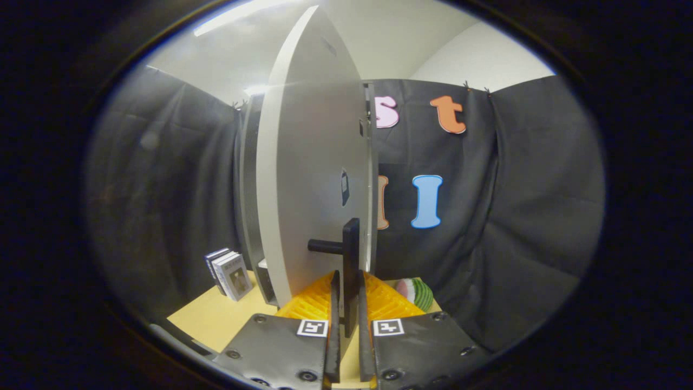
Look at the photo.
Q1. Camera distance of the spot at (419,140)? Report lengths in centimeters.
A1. around 80.3 cm

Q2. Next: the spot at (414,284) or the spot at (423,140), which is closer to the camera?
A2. the spot at (414,284)

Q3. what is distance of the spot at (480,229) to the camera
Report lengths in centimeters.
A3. around 81.8 cm

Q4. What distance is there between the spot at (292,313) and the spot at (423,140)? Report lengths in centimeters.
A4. around 93.2 cm

